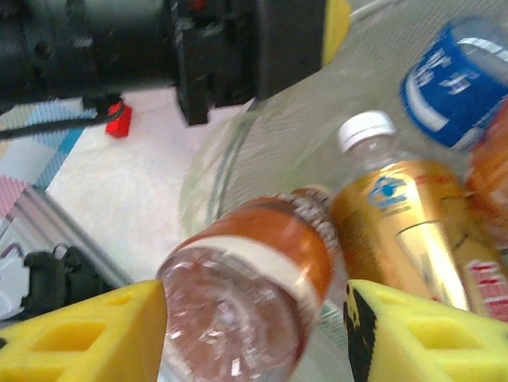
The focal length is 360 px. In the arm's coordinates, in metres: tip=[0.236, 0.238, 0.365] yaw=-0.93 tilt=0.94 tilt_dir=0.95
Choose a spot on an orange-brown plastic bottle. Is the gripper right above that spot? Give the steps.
Orange-brown plastic bottle: pixel (262, 244)
Spot straight below the gripper: (294, 304)
Offset right in the picture ~ -0.011 m
Offset up in the picture ~ 0.021 m
Picture right, in the arm's axes = (cos(yaw), sin(yaw)) = (cos(-0.93), sin(-0.93)) = (0.598, -0.802)
Picture up, in the arm's axes = (-sin(yaw), cos(yaw)) = (0.802, 0.598)
Move = offset right * picture right + offset up * picture up = -0.011 * (0.598, -0.802) + 0.021 * (0.802, 0.598) = (0.010, 0.021) m
Target = tip + move = (0.236, 0.238) + (0.010, 0.021) = (0.246, 0.259) m
Distance to move = sqrt(0.010**2 + 0.021**2) = 0.023 m
Lined up (within 0.02 m)? 0.023 >= 0.02, so no
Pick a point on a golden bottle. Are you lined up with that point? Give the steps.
Golden bottle: pixel (409, 225)
Spot straight below the gripper: (294, 304)
Offset right in the picture ~ 0.040 m
Offset up in the picture ~ 0.032 m
Picture right, in the arm's axes = (cos(yaw), sin(yaw)) = (cos(-0.93), sin(-0.93)) = (0.598, -0.802)
Picture up, in the arm's axes = (-sin(yaw), cos(yaw)) = (0.802, 0.598)
Move = offset right * picture right + offset up * picture up = 0.040 * (0.598, -0.802) + 0.032 * (0.802, 0.598) = (0.050, -0.013) m
Target = tip + move = (0.236, 0.238) + (0.050, -0.013) = (0.286, 0.225) m
Distance to move = sqrt(0.050**2 + (-0.013)**2) = 0.052 m
Lined up (within 0.02 m)? 0.052 >= 0.02, so no
